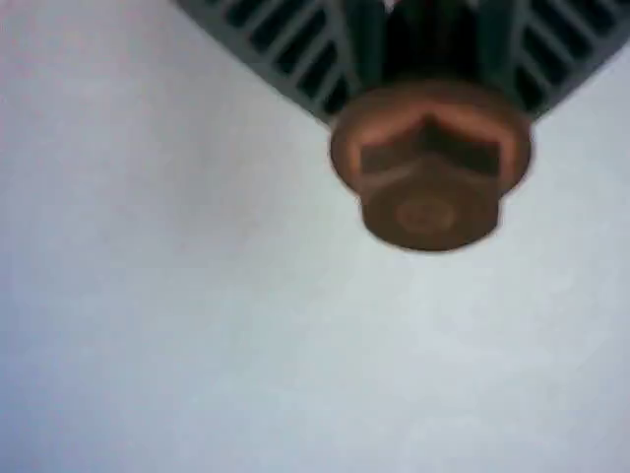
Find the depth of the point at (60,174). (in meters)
Roughly 0.235 m.

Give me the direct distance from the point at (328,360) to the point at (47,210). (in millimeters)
Straight line: 176 mm.

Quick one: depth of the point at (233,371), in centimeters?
25.8 cm, roughly.

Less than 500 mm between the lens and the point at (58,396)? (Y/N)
Y.

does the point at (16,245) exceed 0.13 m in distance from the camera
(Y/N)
Y.

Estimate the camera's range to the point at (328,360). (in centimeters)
Close to 26.8 cm.

